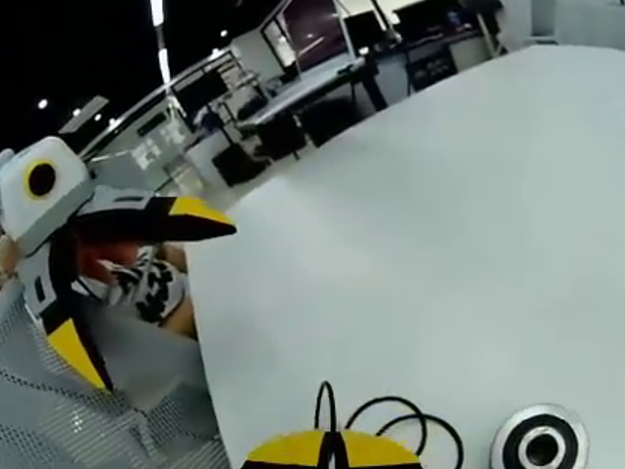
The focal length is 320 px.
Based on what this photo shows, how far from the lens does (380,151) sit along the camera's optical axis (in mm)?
427

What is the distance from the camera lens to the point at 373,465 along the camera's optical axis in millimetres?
69

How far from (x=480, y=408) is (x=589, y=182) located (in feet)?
0.694

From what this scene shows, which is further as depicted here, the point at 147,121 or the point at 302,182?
the point at 147,121

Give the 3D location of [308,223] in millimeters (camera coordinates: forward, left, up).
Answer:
(347, 4, 12)

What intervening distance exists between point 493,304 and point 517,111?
0.336 m

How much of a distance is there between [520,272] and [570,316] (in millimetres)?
45

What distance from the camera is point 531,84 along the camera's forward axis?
1.386 ft

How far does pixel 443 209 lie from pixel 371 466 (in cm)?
22.4

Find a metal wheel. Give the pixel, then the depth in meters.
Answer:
[540,451], 0.073 meters

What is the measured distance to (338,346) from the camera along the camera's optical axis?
0.191 metres

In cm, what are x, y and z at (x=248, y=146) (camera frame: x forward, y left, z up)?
(369.3, 77.3, 107.0)

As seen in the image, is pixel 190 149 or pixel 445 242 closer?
pixel 445 242

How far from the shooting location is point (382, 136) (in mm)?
477

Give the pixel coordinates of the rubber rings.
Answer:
(407,429)

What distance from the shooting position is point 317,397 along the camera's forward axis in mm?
166

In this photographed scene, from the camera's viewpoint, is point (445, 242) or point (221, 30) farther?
point (221, 30)

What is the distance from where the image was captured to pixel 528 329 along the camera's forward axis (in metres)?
0.133

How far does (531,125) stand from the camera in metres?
0.304
